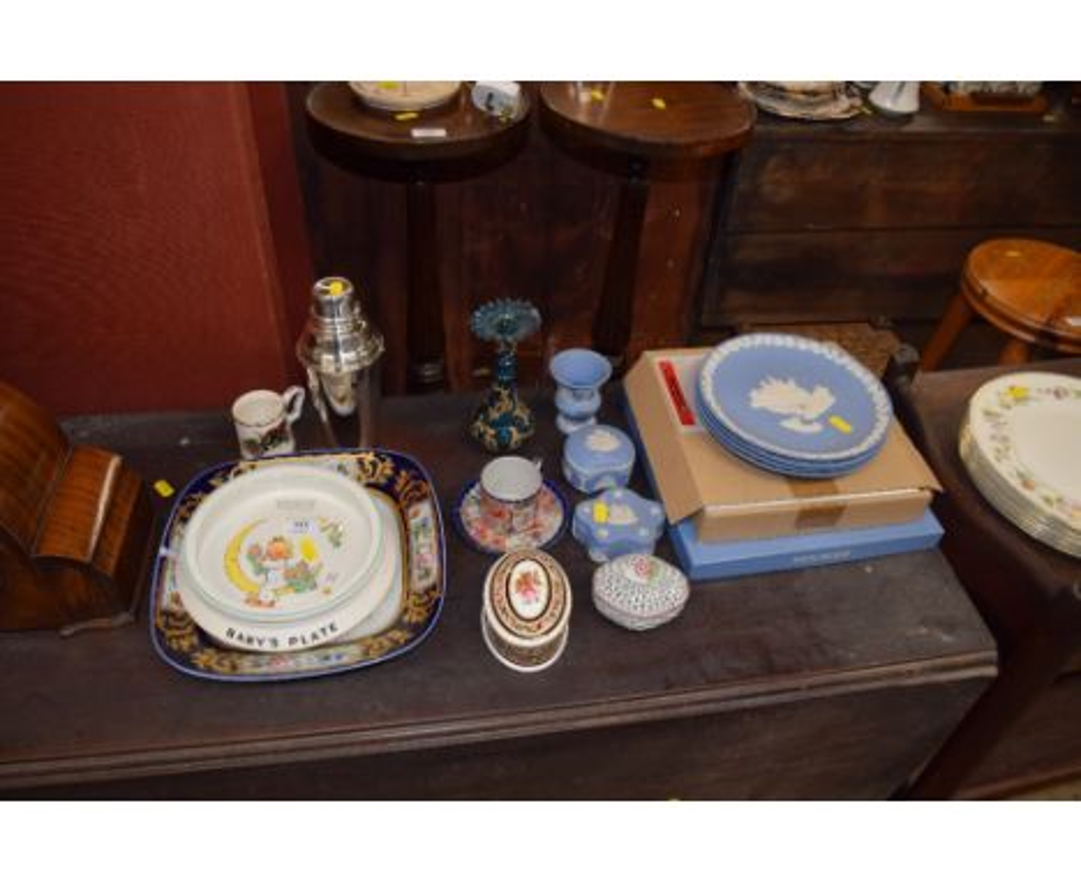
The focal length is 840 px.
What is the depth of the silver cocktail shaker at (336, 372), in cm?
126.1
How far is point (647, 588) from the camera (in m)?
1.223
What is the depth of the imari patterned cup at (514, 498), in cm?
128.2
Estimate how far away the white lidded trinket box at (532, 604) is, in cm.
116.9
